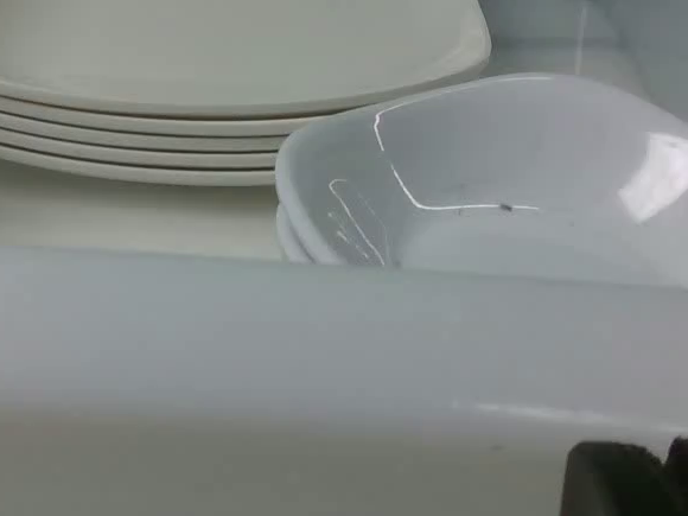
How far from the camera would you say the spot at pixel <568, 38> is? About 56.2 cm.
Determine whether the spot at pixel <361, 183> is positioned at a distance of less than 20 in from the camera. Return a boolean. True
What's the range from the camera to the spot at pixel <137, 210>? About 40.2 cm.
